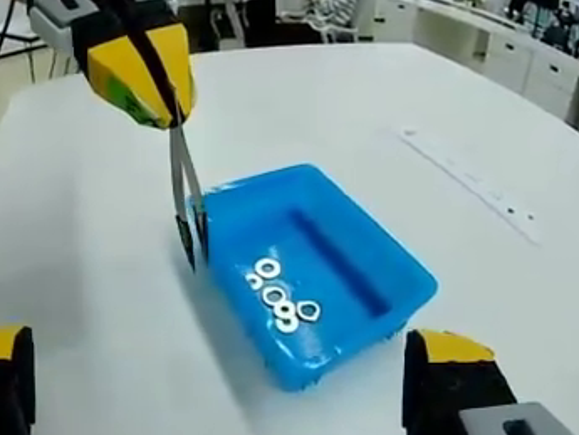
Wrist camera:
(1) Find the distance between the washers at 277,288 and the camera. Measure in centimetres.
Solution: 27.9 centimetres
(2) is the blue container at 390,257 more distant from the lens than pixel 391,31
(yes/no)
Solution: no
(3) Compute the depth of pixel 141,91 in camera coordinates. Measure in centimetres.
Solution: 13.2 centimetres
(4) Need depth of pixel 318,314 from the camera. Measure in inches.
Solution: 10.3 inches
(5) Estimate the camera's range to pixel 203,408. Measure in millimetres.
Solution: 198 millimetres
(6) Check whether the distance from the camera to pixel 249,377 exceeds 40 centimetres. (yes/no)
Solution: no
